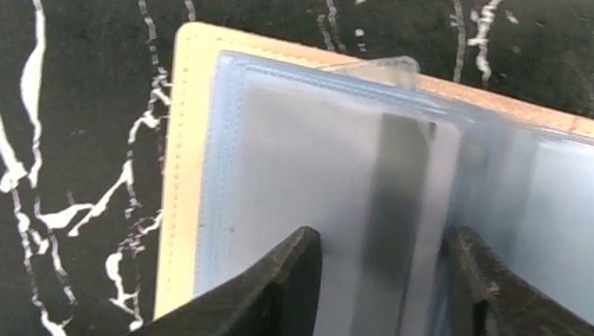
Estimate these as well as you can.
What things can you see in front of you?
I can see a tan wallet-like holder with clear plastic sleeves, a black surface with white veins, and my dark gripper fingers.
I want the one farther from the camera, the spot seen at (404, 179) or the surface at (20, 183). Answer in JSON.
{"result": "surface at (20, 183)"}
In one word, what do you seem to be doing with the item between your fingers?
Opening
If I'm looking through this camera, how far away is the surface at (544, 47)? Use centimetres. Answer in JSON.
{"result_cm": 12.9}
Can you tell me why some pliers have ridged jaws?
The ridges help the jaws grip an object without slipping.
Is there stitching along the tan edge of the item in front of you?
Yes, a line of stitching runs along its tan edge.
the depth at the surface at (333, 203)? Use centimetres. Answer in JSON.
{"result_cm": 15.8}
